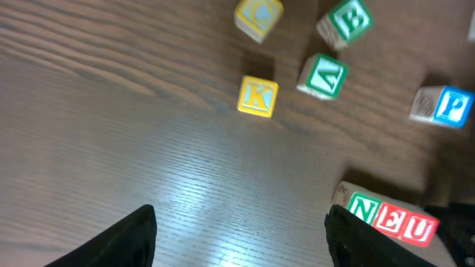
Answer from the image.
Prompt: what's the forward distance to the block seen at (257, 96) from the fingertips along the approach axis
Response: 5 inches

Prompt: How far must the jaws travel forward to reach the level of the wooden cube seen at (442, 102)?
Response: 5 inches

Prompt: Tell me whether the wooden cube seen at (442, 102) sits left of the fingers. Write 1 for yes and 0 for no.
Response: 0

